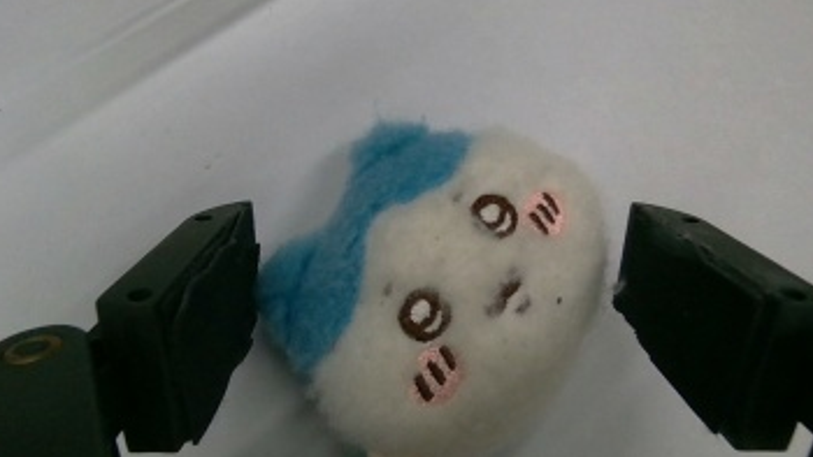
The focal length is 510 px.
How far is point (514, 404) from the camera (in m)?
0.084
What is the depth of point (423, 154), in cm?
9.3
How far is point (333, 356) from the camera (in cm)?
8.5
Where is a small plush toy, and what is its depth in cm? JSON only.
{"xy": [437, 309], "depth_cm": 8.3}
